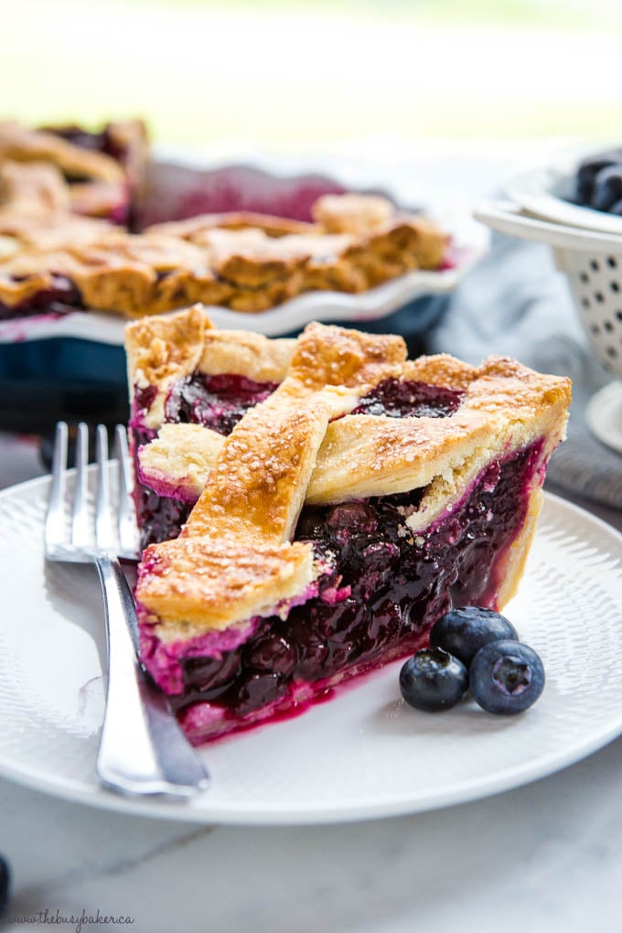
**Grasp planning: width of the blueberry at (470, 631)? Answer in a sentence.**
The blueberry at (470, 631) has a width of 0.8 inches.

